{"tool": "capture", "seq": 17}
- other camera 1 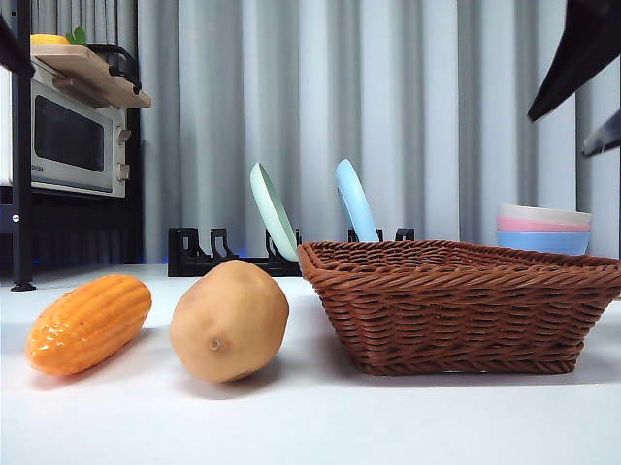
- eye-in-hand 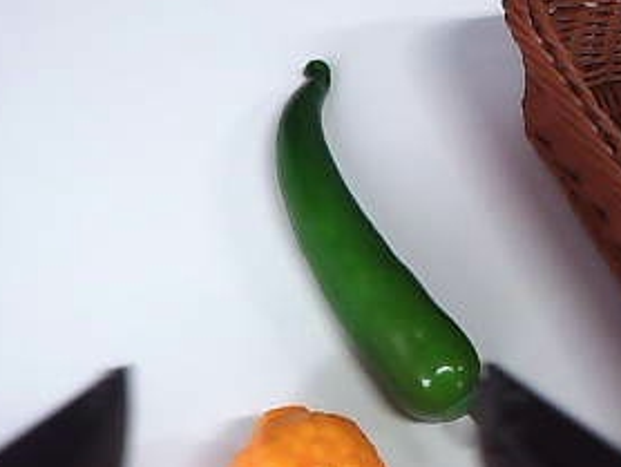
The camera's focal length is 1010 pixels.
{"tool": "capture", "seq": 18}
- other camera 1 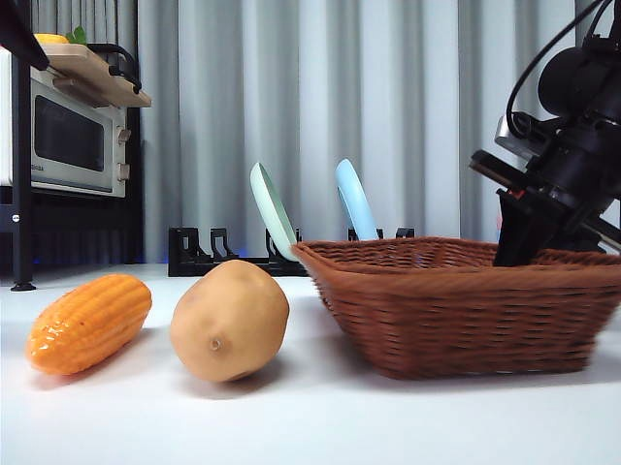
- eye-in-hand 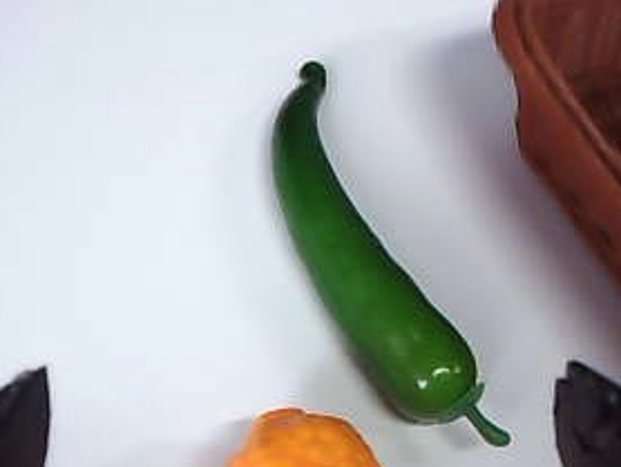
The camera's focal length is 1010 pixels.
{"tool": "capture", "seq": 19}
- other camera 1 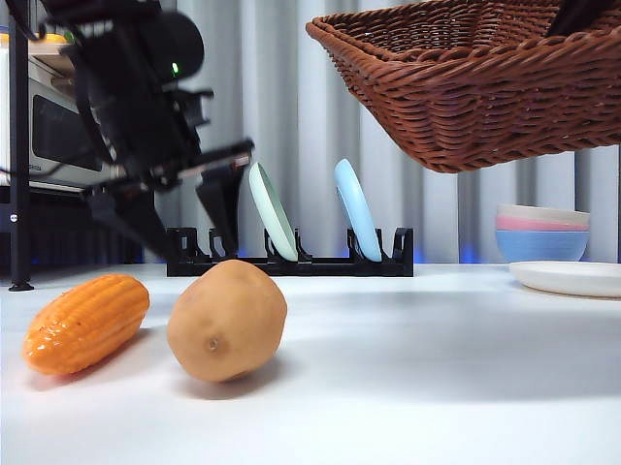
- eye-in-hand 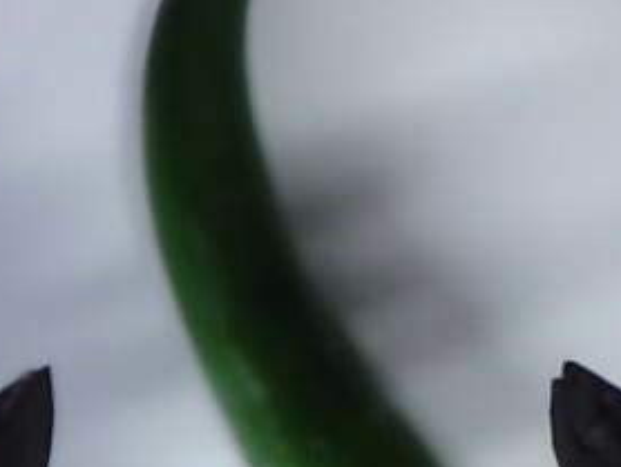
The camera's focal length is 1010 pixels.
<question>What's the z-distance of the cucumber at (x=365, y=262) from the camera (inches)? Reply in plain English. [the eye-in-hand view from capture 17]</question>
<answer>Looking through the camera, the cucumber at (x=365, y=262) is about 14 inches away.</answer>
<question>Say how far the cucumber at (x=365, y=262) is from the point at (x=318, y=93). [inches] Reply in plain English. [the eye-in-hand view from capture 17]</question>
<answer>The vector from the cucumber at (x=365, y=262) to the point at (x=318, y=93) has a length of 4 inches.</answer>
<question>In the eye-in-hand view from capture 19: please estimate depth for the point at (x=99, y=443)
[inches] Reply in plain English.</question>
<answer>The camera sees the point at (x=99, y=443) at a depth of 7 inches.</answer>
